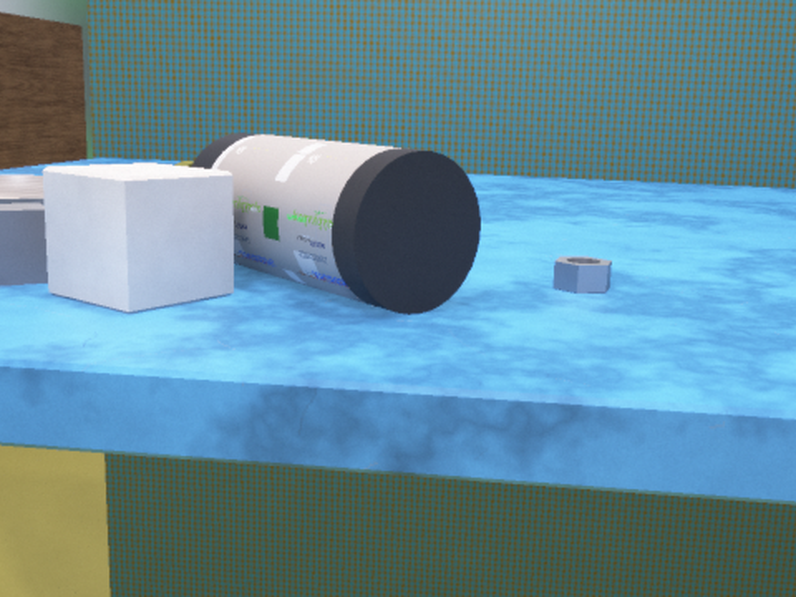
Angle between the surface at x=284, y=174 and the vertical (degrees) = 36
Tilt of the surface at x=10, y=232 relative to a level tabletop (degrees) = 90
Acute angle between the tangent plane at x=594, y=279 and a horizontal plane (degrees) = 90
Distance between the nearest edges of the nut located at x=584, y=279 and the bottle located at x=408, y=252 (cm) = 6
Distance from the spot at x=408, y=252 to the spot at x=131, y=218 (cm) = 11
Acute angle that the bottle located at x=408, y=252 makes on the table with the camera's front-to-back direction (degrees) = 39
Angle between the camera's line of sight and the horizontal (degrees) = 12
